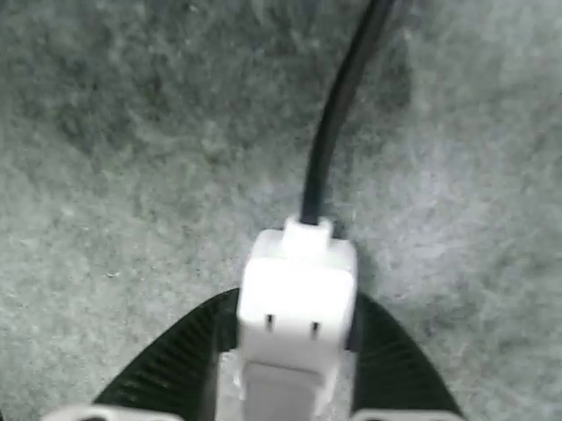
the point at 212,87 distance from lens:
9 centimetres
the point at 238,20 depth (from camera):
9 centimetres
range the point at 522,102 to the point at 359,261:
6 centimetres
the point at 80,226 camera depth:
13 centimetres
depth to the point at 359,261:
12 centimetres
